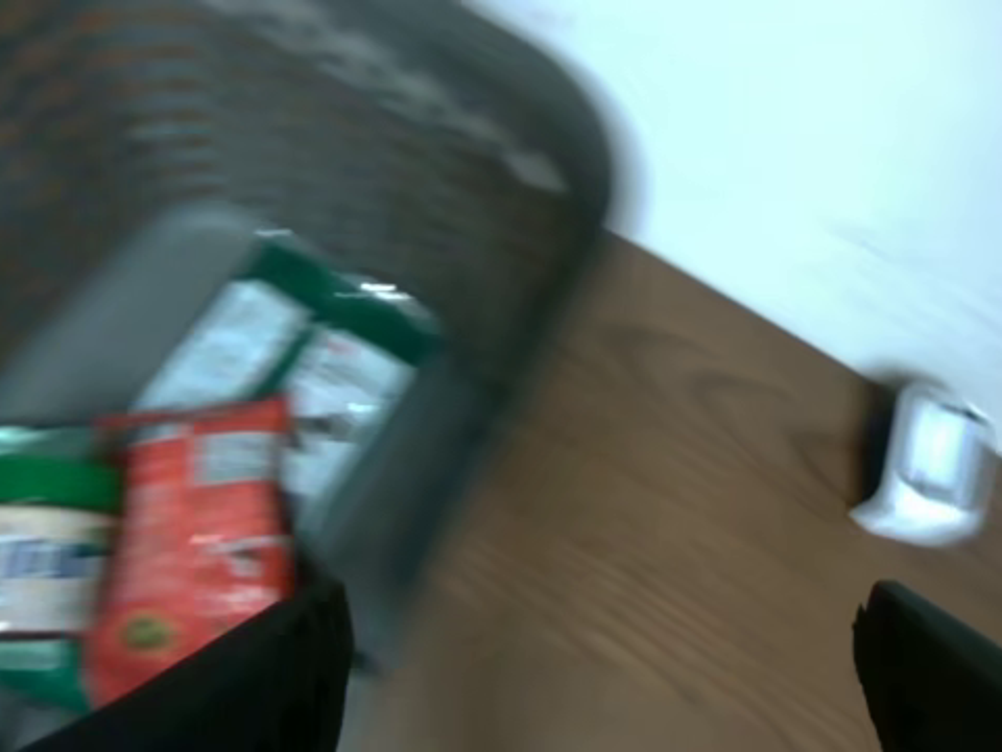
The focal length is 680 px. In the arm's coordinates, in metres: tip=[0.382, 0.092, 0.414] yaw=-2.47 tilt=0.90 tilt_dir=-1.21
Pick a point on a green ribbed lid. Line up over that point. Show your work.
Green ribbed lid: at (17, 479)
Where the gripper would land: (373, 646)
Error right in the image ≈ -0.206 m
Error up in the image ≈ 0.083 m
Image right, in the arm's axes = (cos(yaw), sin(yaw)) = (cos(-2.47), sin(-2.47)) = (-0.783, -0.622)
Image up, in the arm's axes = (-sin(yaw), cos(yaw)) = (0.622, -0.783)
Move = error right · image right + error up · image up = -0.206 · (-0.783, -0.622) + 0.083 · (0.622, -0.783) = (0.213, 0.063) m
Goal = tip + move = (0.382, 0.092) + (0.213, 0.063) = (0.595, 0.155) m
Length of the move = √(0.213² + 0.063²) = 0.222 m
Lined up already (within 0.02 m)? 0.222 ≥ 0.02, so no
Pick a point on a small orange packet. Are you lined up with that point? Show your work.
Small orange packet: at (203, 556)
Where the gripper would land: (373, 646)
Error right in the image ≈ -0.103 m
Error up in the image ≈ 0.044 m
Image right, in the arm's axes = (cos(yaw), sin(yaw)) = (cos(-2.47), sin(-2.47)) = (-0.783, -0.622)
Image up, in the arm's axes = (-sin(yaw), cos(yaw)) = (0.622, -0.783)
Move = error right · image right + error up · image up = -0.103 · (-0.783, -0.622) + 0.044 · (0.622, -0.783) = (0.108, 0.030) m
Goal = tip + move = (0.382, 0.092) + (0.108, 0.030) = (0.490, 0.122) m
Length of the move = √(0.108² + 0.030²) = 0.112 m
Lined up (within 0.02 m)? 0.112 ≥ 0.02, so no
